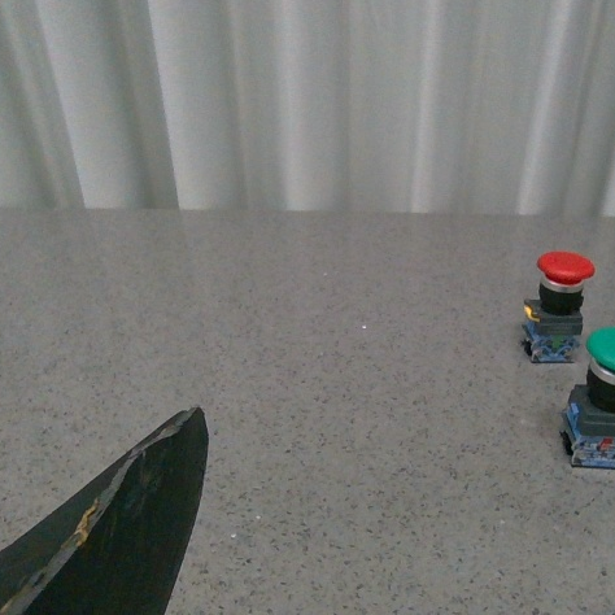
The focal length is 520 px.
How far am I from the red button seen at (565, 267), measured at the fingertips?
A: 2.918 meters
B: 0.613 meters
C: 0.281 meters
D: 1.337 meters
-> C: 0.281 meters
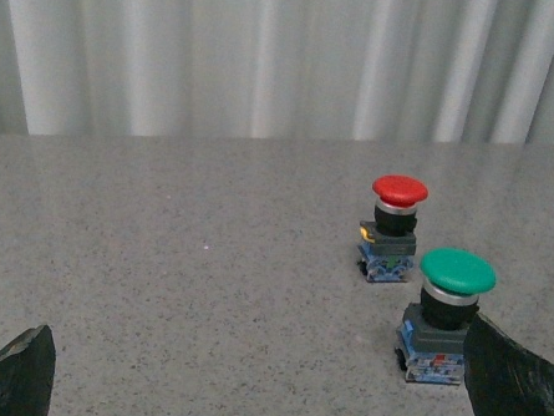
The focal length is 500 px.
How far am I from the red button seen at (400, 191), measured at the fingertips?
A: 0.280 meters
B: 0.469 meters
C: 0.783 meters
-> A: 0.280 meters
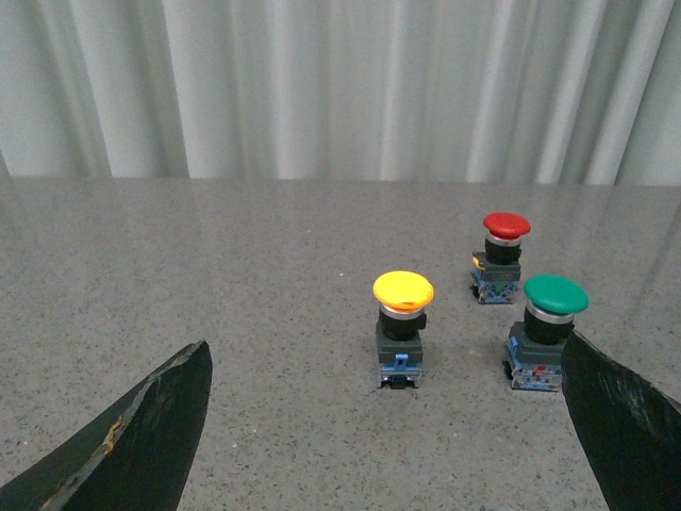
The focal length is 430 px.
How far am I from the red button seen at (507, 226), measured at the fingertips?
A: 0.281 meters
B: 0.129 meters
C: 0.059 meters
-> A: 0.281 meters
